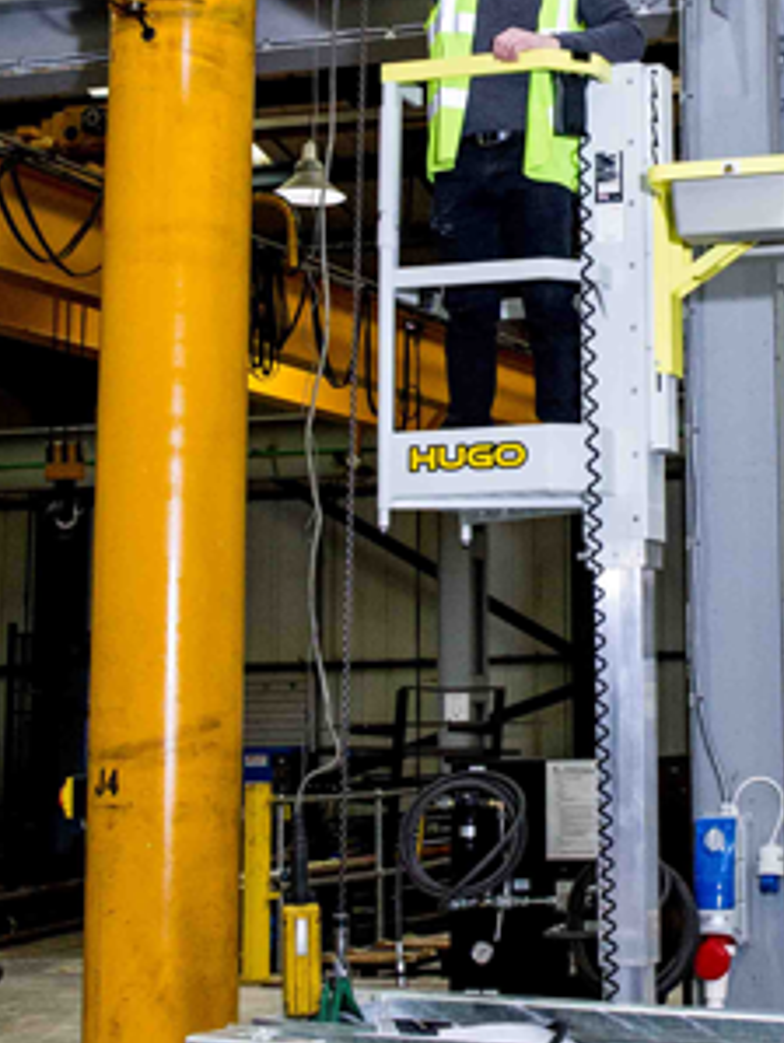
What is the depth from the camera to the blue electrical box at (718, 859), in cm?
604.3
